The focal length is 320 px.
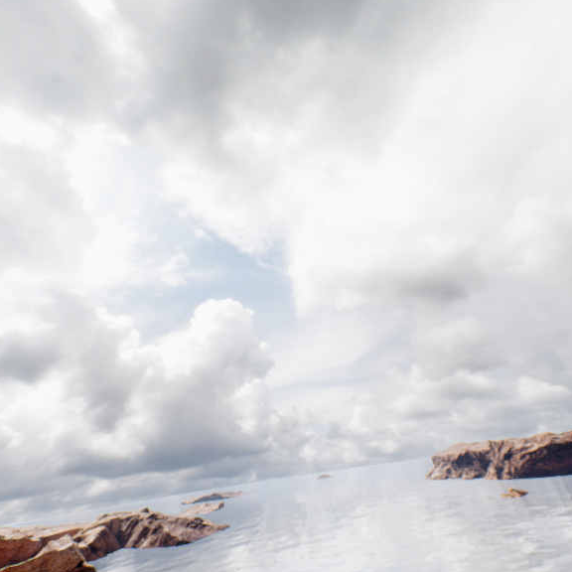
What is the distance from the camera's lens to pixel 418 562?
5962 cm

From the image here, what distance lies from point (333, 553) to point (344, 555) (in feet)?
12.6

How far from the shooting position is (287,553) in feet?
257

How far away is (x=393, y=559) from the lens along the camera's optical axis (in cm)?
6321

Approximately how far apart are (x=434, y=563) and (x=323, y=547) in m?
30.8

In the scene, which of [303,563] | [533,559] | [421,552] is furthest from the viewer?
[303,563]

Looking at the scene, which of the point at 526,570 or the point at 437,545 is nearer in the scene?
the point at 526,570

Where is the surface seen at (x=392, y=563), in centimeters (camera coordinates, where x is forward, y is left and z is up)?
(6114, -2051, -5311)

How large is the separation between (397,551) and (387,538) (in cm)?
1180

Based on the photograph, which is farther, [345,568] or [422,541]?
[422,541]

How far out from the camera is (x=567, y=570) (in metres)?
47.4

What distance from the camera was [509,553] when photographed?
57191 millimetres

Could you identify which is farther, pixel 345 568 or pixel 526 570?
pixel 345 568

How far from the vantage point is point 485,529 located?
73.0m

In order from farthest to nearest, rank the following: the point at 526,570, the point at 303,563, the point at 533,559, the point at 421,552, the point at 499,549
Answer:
the point at 303,563
the point at 421,552
the point at 499,549
the point at 533,559
the point at 526,570

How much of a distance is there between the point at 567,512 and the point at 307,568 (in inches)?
2536

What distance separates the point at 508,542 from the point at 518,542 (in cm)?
173

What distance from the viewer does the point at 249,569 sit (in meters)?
70.9

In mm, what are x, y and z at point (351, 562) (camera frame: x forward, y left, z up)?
(65292, -13375, -56404)

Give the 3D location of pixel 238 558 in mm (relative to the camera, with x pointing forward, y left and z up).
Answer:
(80763, 11652, -68430)

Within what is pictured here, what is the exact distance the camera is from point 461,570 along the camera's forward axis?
53.2m

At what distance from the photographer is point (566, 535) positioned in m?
61.5

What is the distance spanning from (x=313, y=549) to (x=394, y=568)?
27180 millimetres
